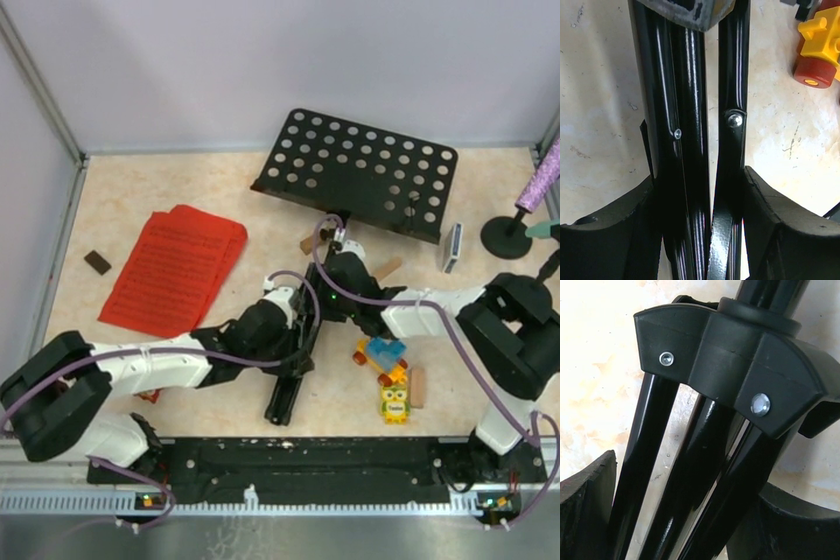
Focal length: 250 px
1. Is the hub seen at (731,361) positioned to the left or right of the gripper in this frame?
right
